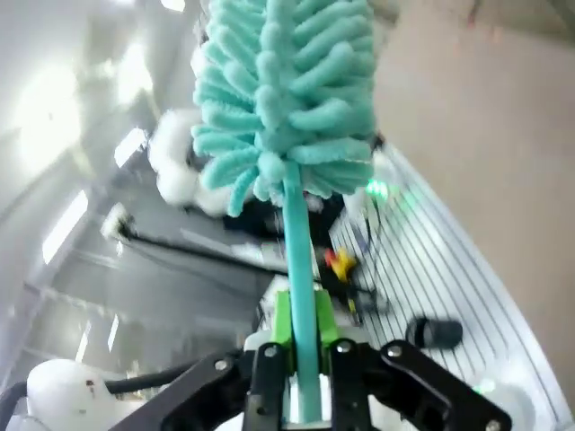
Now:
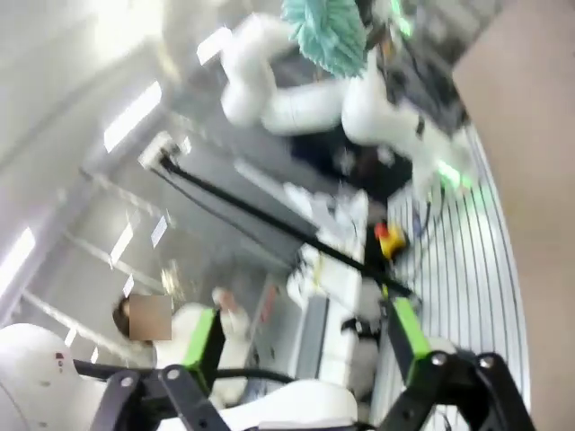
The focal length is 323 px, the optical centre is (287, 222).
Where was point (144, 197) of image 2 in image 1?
[91, 301]
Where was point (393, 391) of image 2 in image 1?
hidden
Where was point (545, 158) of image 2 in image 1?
[452, 132]
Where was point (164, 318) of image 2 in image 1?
hidden
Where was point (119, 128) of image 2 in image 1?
[54, 236]
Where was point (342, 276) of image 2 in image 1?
hidden
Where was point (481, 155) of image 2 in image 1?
[399, 161]
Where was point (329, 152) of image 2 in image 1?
[260, 217]
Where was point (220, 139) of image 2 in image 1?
[152, 230]
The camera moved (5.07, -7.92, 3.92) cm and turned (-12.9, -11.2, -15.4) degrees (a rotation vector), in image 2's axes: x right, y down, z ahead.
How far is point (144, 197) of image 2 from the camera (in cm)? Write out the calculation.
Match in image 1: (91, 301)
Lens distortion: too large to triangulate
Depth by eye ≈ 281.6 cm
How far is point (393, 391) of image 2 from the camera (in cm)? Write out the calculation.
Match in image 1: hidden, so can't triangulate
Depth by eye ≈ 68.7 cm
